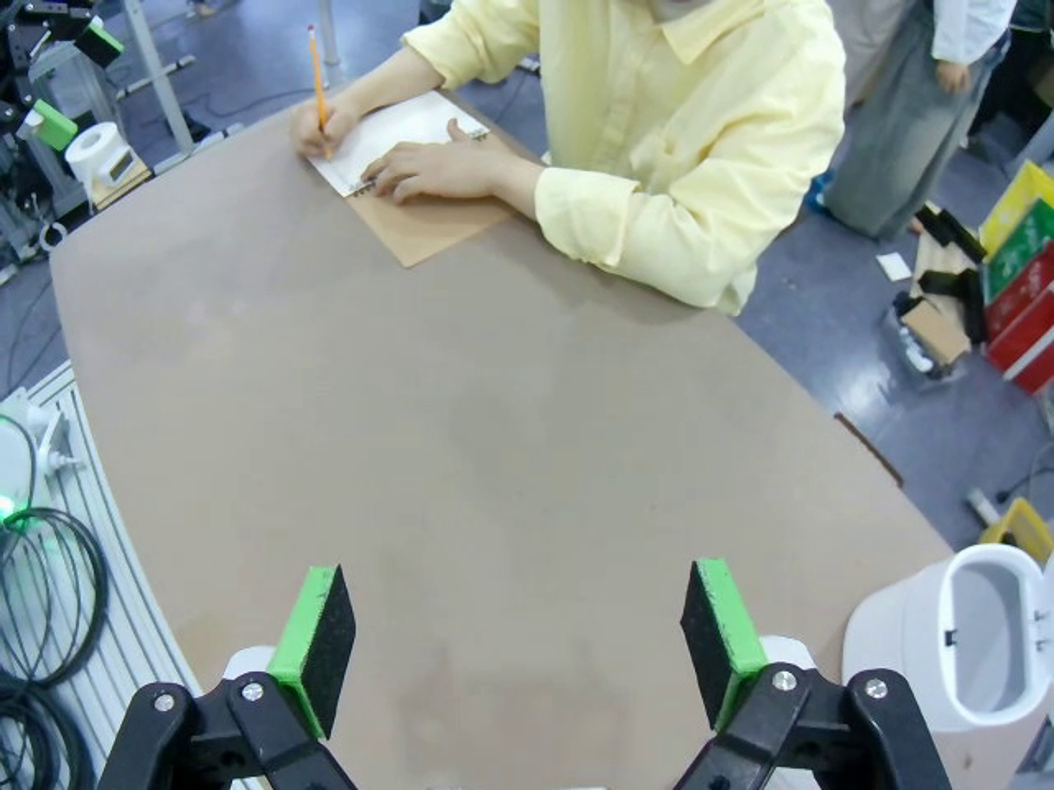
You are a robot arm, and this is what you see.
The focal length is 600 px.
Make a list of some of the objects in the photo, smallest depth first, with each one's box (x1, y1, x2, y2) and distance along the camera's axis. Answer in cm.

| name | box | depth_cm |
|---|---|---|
| white plastic container | [843, 545, 1054, 732] | 38.5 |
| white paper sheet | [311, 92, 487, 198] | 71.8 |
| yellow plastic bin | [980, 499, 1054, 566] | 126.2 |
| cardboard box | [902, 301, 970, 367] | 159.7 |
| cardboard box | [986, 283, 1054, 392] | 160.4 |
| cardboard box | [985, 242, 1054, 341] | 162.0 |
| white paper sheet | [876, 253, 912, 281] | 192.7 |

